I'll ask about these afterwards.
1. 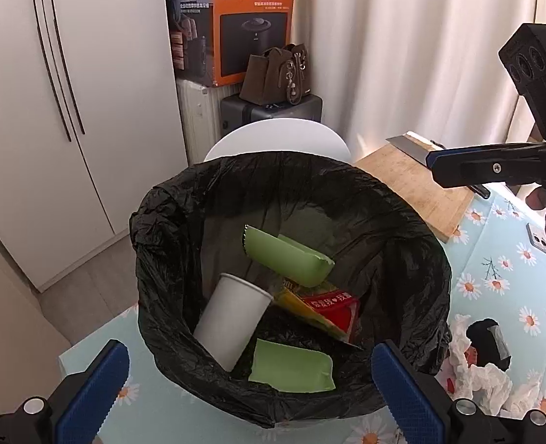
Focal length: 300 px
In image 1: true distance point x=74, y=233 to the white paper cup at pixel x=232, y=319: 1264 millimeters
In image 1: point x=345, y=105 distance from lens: 1243 millimeters
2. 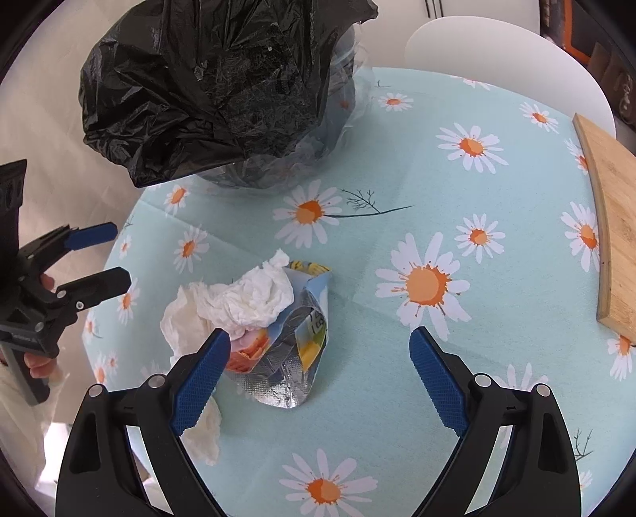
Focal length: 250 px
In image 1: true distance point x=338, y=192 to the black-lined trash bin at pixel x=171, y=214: 170 millimeters
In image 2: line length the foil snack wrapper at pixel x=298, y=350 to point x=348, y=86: 197 millimeters
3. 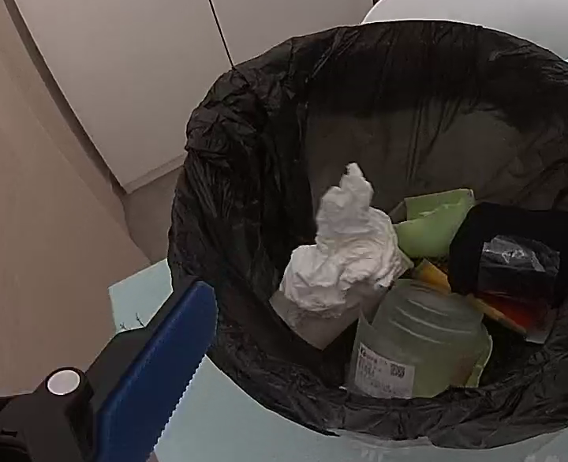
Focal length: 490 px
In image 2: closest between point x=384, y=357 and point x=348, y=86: Point x=384, y=357
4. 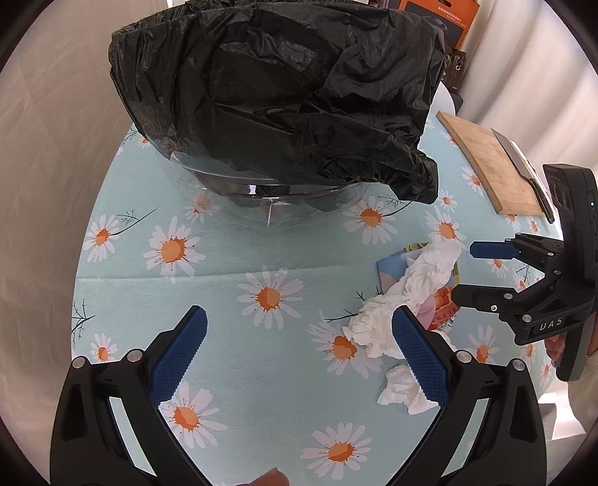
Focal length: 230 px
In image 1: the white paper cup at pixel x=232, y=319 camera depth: 283 millimeters
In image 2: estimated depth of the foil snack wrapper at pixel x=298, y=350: 127 millimeters
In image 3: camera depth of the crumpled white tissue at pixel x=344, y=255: 287 millimeters
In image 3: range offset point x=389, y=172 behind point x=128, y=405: 283 millimeters
